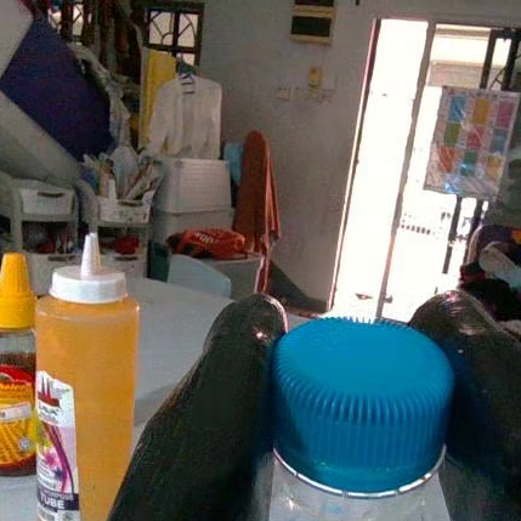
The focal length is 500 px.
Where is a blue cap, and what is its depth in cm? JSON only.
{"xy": [362, 389], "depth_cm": 6.8}
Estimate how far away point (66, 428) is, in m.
0.253
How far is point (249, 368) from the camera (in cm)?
7.0
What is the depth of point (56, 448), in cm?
25.7
